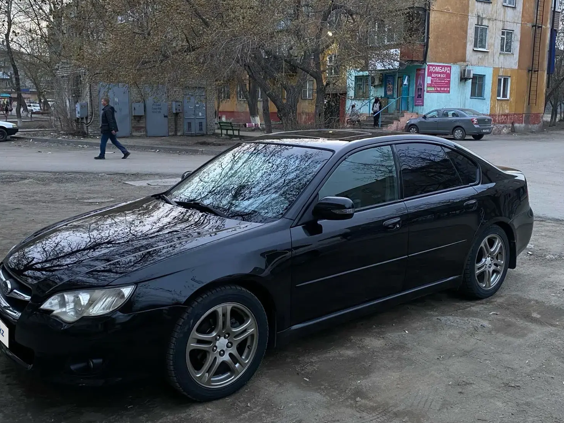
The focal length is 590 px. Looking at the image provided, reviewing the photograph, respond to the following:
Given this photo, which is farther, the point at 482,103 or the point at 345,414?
the point at 482,103

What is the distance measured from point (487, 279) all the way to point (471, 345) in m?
1.17

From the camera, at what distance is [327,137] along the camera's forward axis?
477cm

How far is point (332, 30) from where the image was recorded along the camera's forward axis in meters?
20.4

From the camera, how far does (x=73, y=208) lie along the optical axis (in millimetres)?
9278

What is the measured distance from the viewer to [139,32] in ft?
64.6

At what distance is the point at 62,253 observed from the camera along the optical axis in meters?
3.62

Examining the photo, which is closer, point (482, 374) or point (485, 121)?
point (482, 374)

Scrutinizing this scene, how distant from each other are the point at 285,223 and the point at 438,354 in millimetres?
1467

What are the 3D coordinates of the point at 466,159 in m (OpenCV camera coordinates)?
(1.66, -0.46, 5.35)

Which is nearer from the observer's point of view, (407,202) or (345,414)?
(345,414)

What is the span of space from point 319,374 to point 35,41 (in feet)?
109

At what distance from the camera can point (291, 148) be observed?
460 centimetres

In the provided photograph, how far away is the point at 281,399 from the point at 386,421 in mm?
635

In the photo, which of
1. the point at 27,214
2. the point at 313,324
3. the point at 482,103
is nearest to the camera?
the point at 313,324

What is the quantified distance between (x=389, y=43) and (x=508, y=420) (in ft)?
68.0

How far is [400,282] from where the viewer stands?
454 centimetres

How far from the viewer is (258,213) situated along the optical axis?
13.1 feet

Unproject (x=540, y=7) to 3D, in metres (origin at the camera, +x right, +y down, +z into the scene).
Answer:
(16.52, -13.08, 37.99)

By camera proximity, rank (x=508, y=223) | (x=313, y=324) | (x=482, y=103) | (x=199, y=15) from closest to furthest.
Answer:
(x=313, y=324) → (x=508, y=223) → (x=199, y=15) → (x=482, y=103)

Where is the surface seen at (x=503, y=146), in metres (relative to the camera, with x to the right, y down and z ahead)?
(8.94, -2.61, 23.94)

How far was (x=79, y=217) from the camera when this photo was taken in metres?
4.51

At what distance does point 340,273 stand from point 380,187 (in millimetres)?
811
